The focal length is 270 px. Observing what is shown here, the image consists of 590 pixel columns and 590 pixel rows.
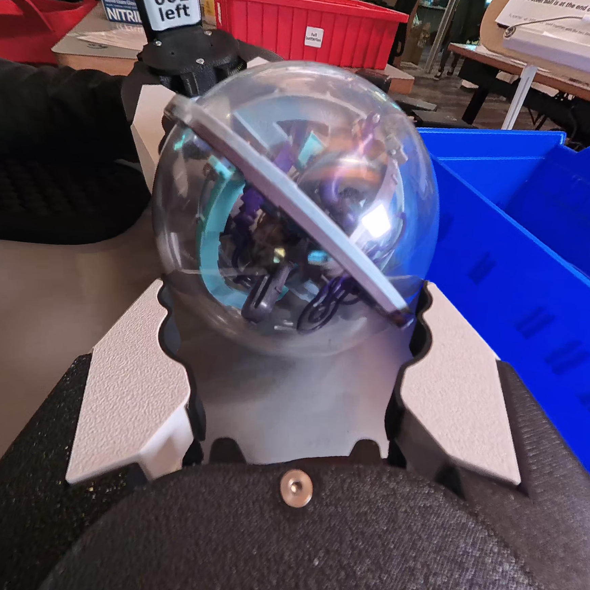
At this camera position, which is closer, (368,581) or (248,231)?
(368,581)

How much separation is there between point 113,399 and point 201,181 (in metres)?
0.082

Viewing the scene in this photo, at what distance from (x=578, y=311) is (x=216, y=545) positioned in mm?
188

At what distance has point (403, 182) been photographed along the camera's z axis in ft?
0.359

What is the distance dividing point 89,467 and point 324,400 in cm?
14.5

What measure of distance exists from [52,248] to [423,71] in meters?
6.288

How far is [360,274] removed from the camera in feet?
0.305

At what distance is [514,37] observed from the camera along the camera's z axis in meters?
0.333

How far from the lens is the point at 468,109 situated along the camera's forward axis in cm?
199.8

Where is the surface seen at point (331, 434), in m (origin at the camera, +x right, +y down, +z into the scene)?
(0.022, 0.087, 0.169)

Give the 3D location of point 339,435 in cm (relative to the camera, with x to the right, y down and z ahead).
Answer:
(2.8, 8.8, 16.9)

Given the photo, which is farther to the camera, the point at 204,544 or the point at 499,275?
the point at 499,275

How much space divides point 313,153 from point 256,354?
0.462 ft

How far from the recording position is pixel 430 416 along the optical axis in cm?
6.5

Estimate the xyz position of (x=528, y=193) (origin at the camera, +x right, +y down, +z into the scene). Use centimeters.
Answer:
(28.7, -12.4, 33.4)

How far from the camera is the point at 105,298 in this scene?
0.710 feet

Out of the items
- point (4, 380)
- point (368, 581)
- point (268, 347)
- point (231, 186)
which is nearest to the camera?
point (368, 581)

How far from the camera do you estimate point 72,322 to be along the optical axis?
0.654 feet

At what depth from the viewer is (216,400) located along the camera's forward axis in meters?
0.176

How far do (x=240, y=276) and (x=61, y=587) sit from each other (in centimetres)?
8.9

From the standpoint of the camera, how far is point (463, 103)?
356.9cm

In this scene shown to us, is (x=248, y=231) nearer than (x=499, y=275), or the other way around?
(x=248, y=231)

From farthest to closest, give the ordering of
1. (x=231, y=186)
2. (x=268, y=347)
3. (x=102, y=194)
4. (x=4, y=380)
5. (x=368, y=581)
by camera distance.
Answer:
(x=102, y=194), (x=4, y=380), (x=268, y=347), (x=231, y=186), (x=368, y=581)
